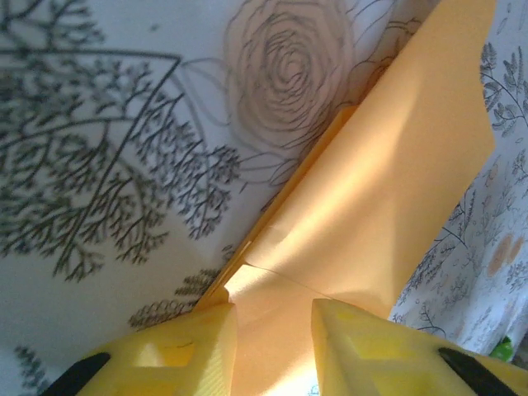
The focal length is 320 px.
### Please say if the paper at pixel x=382, y=189 is on the left or right of the tool.
right

### Teleop check: in the wrist view, should I jog up or down to line up with the paper at pixel x=382, y=189, and how far? A rough figure will do.
up 1in

